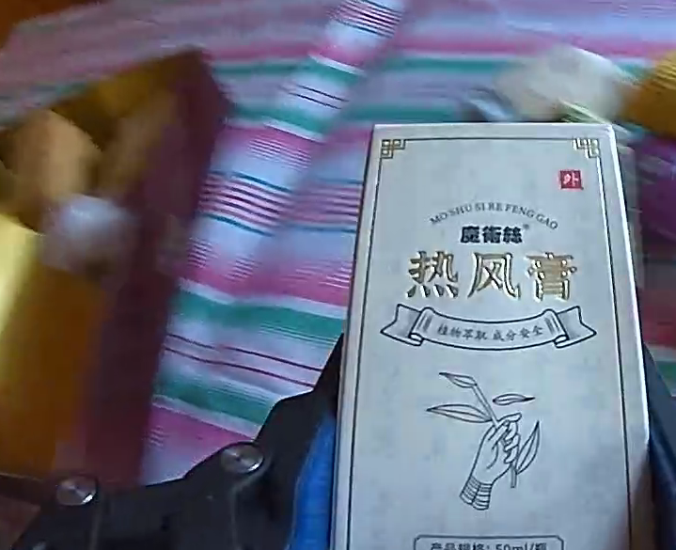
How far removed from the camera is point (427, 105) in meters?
0.316

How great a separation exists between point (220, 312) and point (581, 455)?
0.235m

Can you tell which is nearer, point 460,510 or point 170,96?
point 460,510

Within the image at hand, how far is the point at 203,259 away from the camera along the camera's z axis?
0.317 m

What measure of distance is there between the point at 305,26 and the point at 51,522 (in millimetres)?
407

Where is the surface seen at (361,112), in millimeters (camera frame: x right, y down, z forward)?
(12, -95, 334)

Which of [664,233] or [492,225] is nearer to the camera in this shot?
[492,225]

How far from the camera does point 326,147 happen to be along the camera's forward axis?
331 millimetres

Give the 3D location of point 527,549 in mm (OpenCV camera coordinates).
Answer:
(27, 44, 80)

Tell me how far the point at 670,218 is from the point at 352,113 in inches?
7.94

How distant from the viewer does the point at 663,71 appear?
8.51 inches

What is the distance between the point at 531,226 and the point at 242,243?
23.5cm

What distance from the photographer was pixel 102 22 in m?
0.622

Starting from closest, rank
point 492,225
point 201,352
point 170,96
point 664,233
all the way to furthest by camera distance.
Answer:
1. point 492,225
2. point 664,233
3. point 201,352
4. point 170,96

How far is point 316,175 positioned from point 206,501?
0.834 ft

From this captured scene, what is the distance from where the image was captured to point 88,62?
562mm

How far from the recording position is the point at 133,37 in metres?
0.547

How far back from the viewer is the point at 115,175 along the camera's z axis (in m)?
0.345

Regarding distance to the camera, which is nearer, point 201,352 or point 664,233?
point 664,233

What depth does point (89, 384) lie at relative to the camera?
0.225 meters

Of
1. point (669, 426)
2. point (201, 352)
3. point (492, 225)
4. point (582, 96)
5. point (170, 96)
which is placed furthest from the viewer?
point (170, 96)

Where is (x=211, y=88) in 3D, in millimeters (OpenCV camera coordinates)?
(-86, -115, 355)

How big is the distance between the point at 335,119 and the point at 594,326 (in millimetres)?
280
